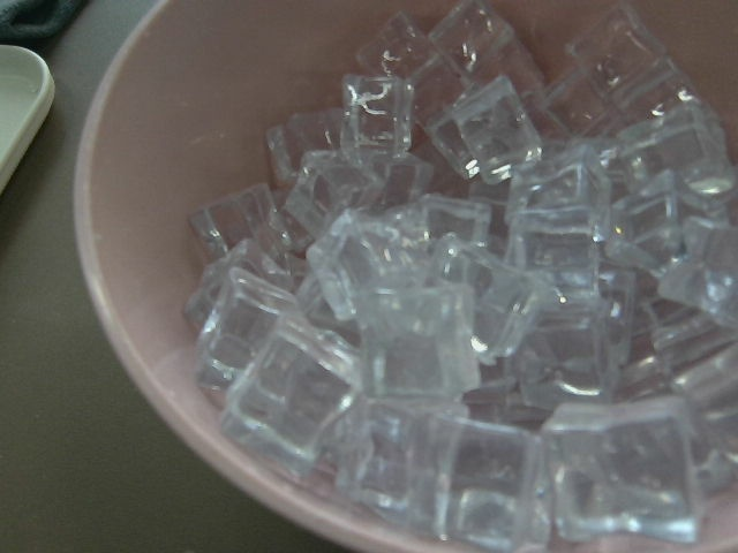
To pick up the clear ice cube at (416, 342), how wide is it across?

25 mm.

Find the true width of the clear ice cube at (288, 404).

22 mm.

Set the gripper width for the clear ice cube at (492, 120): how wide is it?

22 mm.

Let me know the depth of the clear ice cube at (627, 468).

98 mm.

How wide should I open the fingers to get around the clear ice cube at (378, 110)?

24 mm.

